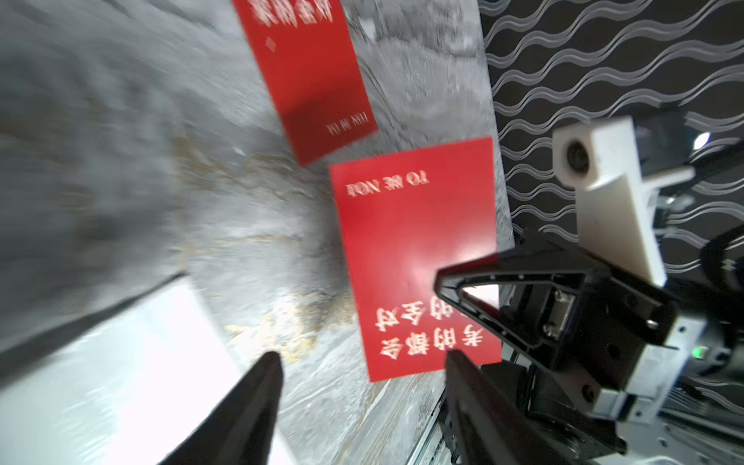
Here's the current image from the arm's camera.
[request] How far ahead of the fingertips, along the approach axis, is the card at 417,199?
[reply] 0.083 metres
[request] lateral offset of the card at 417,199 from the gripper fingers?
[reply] right 0.030 metres
